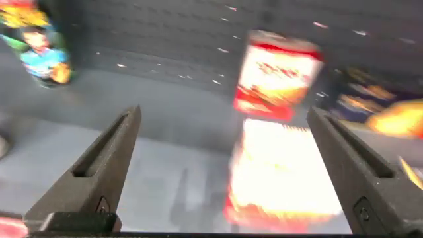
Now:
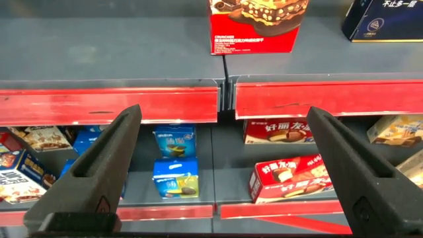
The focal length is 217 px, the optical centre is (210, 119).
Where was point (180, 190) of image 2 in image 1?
out of view
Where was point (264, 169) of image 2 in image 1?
out of view
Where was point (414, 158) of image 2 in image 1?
out of view
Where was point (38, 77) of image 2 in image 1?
hidden
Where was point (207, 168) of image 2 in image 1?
out of view
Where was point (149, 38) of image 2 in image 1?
[172, 180]
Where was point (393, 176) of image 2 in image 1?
on the gripper
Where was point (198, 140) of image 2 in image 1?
hidden
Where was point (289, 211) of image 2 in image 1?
out of view
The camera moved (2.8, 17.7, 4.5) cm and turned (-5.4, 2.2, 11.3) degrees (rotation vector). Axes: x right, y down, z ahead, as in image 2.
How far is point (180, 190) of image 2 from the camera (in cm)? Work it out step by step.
Match in image 1: out of view, so can't triangulate
Depth by eye: about 53.8 cm
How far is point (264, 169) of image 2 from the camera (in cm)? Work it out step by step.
Match in image 1: out of view, so can't triangulate
Depth by eye: about 49.9 cm
